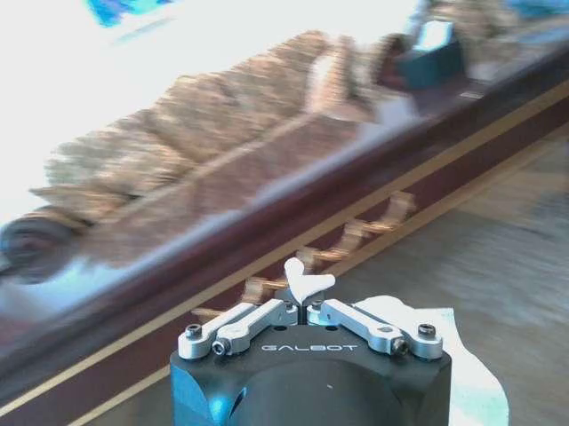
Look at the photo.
Which is the closer of the two, the point at x=140, y=287 or the point at x=196, y=98?
A: the point at x=140, y=287
B: the point at x=196, y=98
=> A
In three-dimensional space, how far apart are the point at x=140, y=287 and the point at x=323, y=183?
A: 29.9 cm
B: 53.9 cm
C: 16.6 cm
=> A
Distance of the point at x=323, y=183 from the lens?
A: 52.3 cm
B: 25.3 cm
=> A
Is the point at x=273, y=105 at less than 300 cm from the camera?
A: No
B: Yes
=> B
